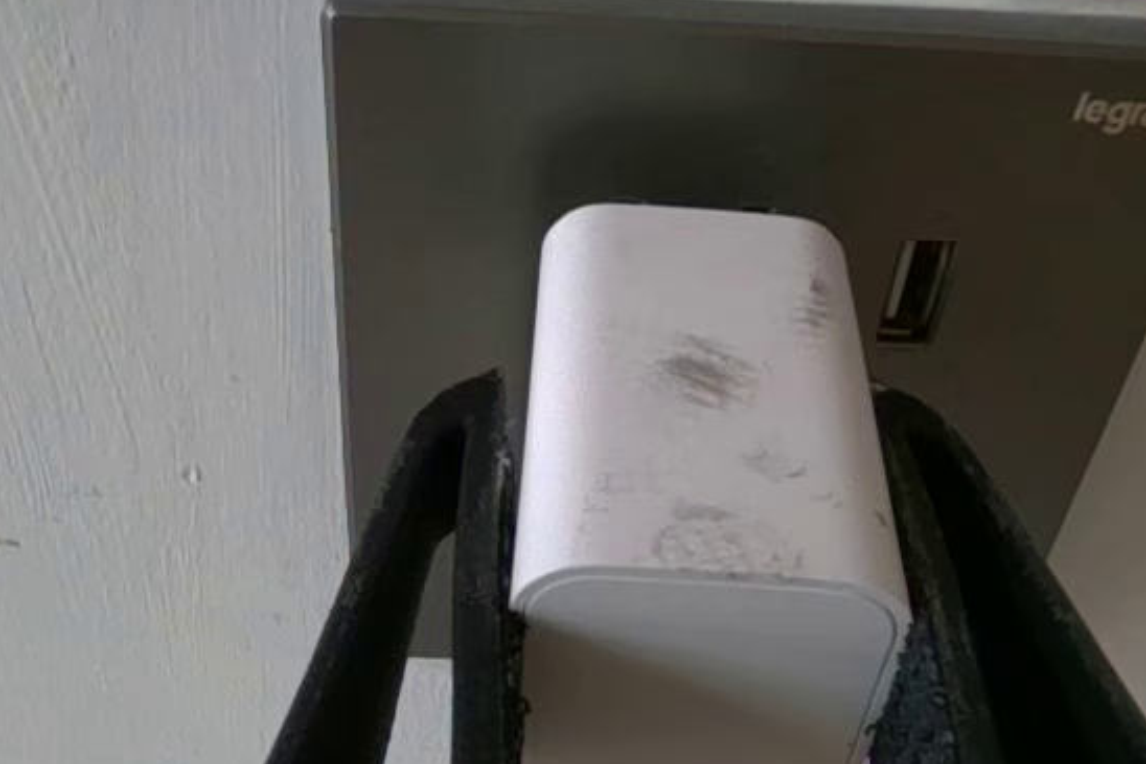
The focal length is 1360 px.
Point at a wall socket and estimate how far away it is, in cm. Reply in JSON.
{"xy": [998, 187], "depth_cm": 13.5}
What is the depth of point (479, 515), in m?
0.111
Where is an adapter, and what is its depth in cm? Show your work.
Pixel: (693, 436)
Edges: (524, 619), (906, 609)
Size in pixels = √((906 − 524)² + (619 − 609)²) = 382 px
Actual size ≈ 2.8 cm
Distance = focal length × actual size ÷ size in pixels = 1360 × 2.8 ÷ 382 = 10.0 cm
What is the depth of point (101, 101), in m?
0.137
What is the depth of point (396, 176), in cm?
13.4
